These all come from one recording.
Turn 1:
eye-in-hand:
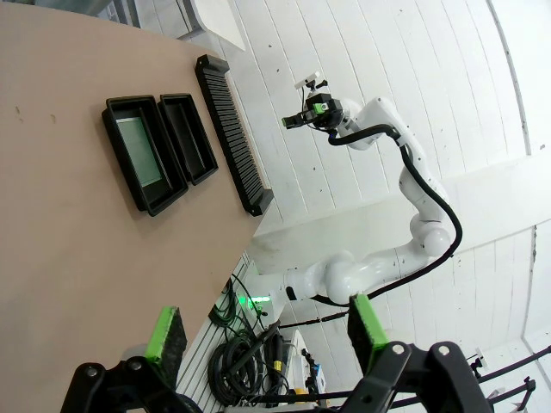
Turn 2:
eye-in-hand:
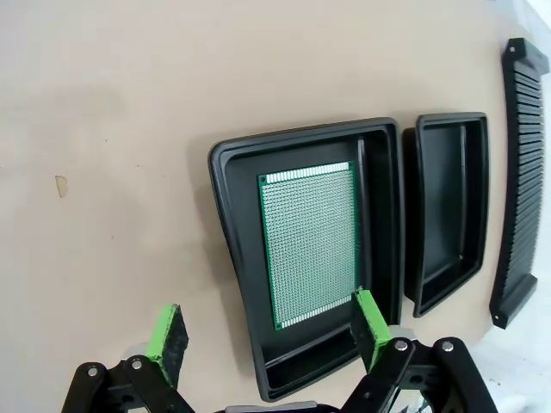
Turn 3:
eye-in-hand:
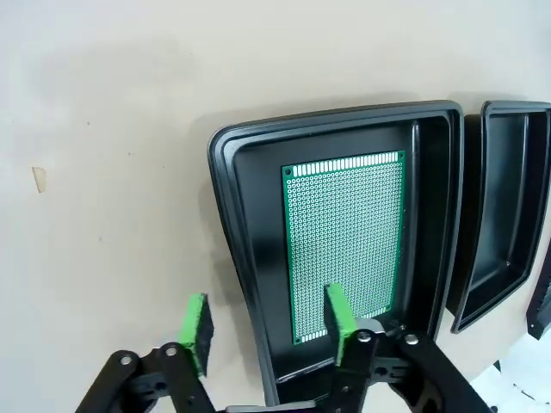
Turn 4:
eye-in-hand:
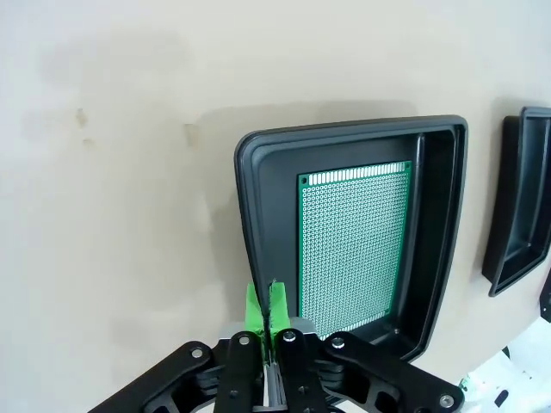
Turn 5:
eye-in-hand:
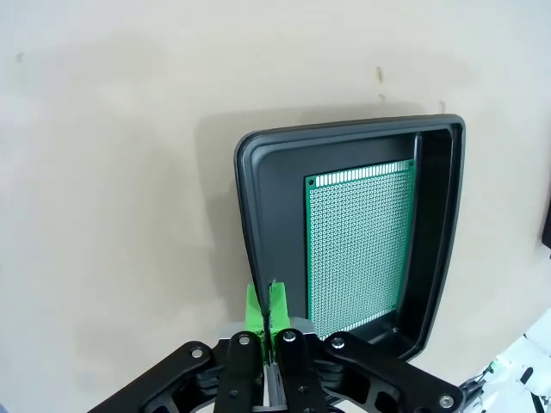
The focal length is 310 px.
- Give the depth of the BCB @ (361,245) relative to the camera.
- I'd estimate 0.17 meters.
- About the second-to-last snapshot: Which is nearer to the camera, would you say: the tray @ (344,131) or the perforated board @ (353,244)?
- The closer one is the tray.
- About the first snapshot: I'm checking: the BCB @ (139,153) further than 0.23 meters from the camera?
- Yes
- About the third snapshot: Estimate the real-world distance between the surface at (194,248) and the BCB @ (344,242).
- My estimate is 0.09 meters.
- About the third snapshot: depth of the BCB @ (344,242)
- It's about 0.18 meters away.
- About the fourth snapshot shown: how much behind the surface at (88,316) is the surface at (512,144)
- 0.04 meters behind.
